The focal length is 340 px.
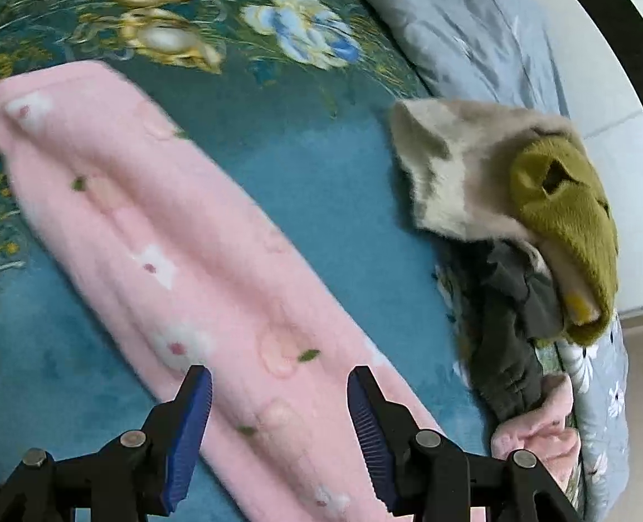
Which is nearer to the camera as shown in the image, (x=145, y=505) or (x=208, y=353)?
(x=145, y=505)

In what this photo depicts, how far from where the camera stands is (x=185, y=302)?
18.9 centimetres

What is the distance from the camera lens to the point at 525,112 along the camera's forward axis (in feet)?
1.21

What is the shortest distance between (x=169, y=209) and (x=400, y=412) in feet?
0.57

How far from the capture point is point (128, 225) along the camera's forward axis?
0.18 m

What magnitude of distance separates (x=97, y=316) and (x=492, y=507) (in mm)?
211

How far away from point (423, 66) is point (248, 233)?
19.15 inches

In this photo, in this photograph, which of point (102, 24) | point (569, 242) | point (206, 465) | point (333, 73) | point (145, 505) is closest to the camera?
point (145, 505)

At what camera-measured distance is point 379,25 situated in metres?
0.52

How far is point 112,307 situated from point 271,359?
10.3 centimetres

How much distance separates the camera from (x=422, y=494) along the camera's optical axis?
6.3 centimetres

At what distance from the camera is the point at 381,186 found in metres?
0.36

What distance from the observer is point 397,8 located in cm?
48.6

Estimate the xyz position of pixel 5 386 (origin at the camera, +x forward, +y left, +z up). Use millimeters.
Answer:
(124, 179, -70)

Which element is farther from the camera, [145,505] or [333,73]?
[333,73]

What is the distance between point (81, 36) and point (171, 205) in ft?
0.72

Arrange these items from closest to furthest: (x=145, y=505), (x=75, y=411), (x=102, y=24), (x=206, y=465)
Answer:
(x=145, y=505) < (x=75, y=411) < (x=206, y=465) < (x=102, y=24)

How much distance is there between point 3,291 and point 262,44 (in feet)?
1.16

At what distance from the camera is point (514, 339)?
13.43 inches

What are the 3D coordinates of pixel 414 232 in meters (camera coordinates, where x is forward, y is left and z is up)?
(0.371, -0.103, 0.032)

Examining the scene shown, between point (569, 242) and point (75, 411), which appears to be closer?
point (75, 411)

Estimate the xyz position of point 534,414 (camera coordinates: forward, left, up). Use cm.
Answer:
(33.8, -27.4, -18.1)

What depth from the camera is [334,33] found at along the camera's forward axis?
0.42 metres
